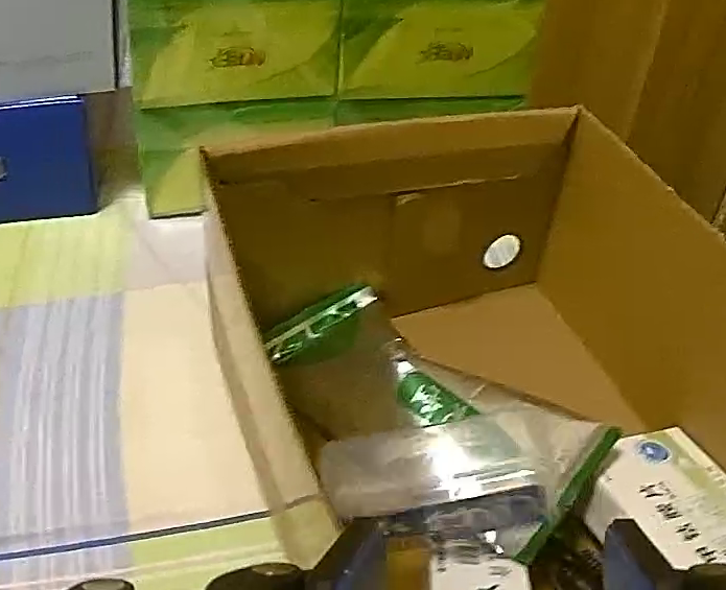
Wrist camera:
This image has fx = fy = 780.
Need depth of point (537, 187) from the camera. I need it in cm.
43.5 centimetres
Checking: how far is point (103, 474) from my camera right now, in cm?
36.6 centimetres
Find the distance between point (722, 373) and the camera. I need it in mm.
339 millimetres
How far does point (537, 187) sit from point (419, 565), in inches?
9.2 inches
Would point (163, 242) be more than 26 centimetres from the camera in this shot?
yep
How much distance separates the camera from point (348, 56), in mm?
472 millimetres
